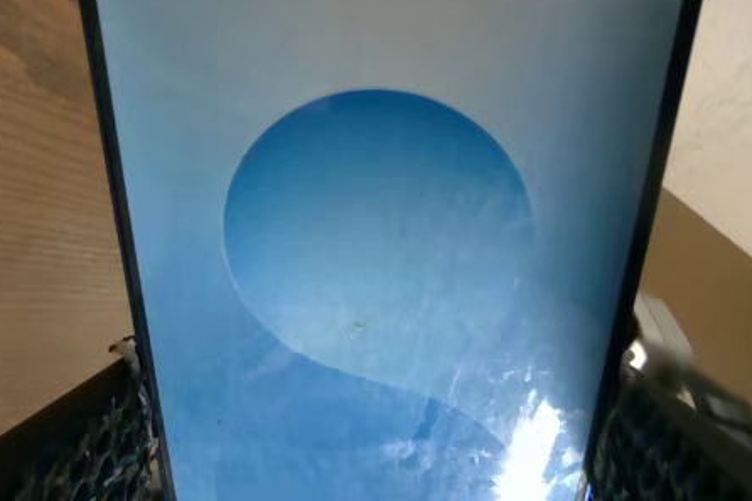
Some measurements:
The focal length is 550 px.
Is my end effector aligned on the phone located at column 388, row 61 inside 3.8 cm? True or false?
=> False
